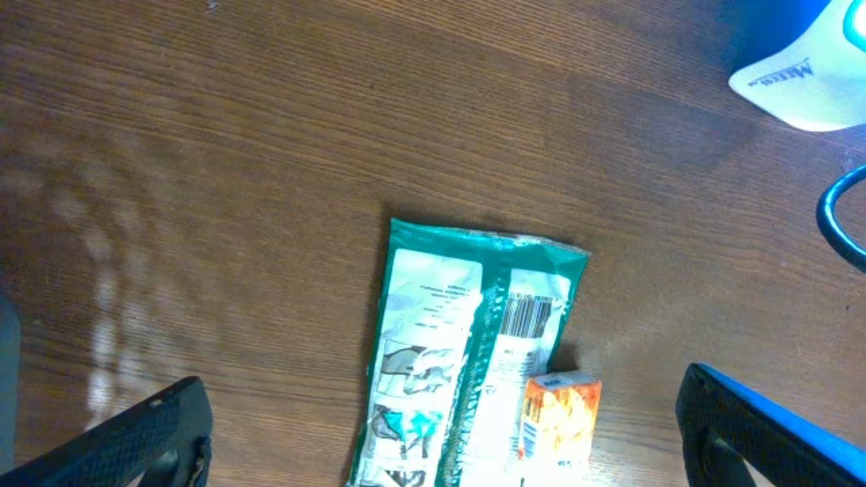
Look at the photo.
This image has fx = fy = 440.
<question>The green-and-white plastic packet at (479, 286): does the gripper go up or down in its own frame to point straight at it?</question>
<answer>Down.</answer>
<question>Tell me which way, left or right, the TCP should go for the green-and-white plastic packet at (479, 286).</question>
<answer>Right.</answer>
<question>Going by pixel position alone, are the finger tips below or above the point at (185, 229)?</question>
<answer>Below.</answer>
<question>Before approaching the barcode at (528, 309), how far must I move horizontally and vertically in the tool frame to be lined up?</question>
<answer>6.5 cm to the right / 10.2 cm down.</answer>
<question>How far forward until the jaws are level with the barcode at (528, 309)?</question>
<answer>18.5 cm.</answer>
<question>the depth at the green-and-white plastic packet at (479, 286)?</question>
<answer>29.6 cm.</answer>
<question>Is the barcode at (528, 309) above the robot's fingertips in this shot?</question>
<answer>Yes.</answer>
